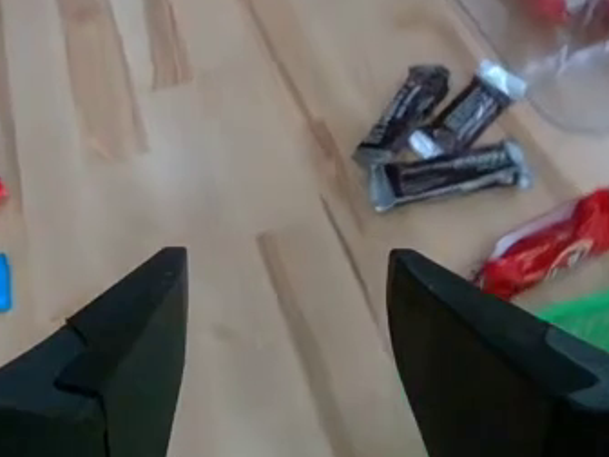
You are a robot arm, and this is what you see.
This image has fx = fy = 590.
side shift to align with the red candy at (571, 233): 15.0 cm right
depth reading for the red candy at (571, 233): 29.3 cm
